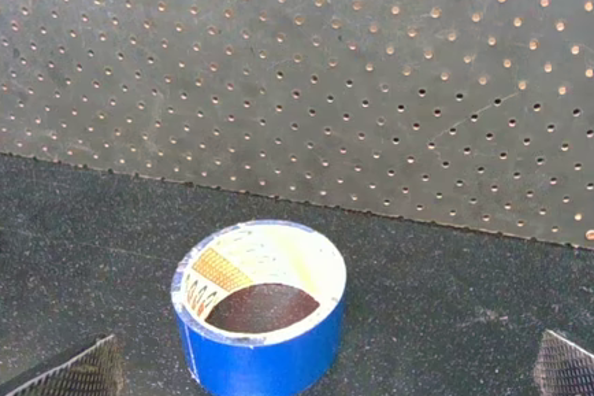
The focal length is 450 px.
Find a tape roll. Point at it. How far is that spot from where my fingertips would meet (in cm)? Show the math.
Where the fingertips would meet: at (331, 341), depth ≈ 9.9 cm
Tape roll: at (255, 367), depth ≈ 20.8 cm
Forward = object depth - fingertip depth = 20.8 - 9.9 = 10.9 cm
Right of the fingertips ≈ -3.5 cm
Down from the fingertips ≈ 4.6 cm
Total distance = √(forward² + right² + down²) = √(10.9² + (-3.5)² + 4.6²) = 12.3 cm
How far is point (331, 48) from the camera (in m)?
0.31
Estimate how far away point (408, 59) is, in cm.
29.8
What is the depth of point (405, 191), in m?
0.34
